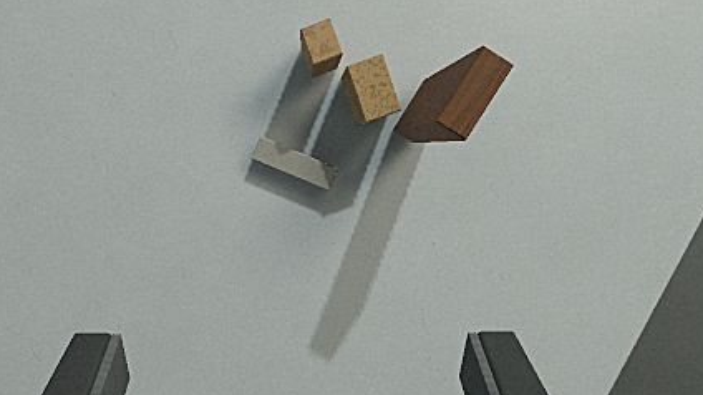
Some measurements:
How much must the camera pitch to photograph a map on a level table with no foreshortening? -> 6 deg
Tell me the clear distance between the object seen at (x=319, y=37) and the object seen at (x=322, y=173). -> 5.1 cm
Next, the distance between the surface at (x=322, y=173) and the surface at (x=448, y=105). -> 14.1 cm
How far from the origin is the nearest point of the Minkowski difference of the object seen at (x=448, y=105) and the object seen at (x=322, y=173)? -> 4.6 cm
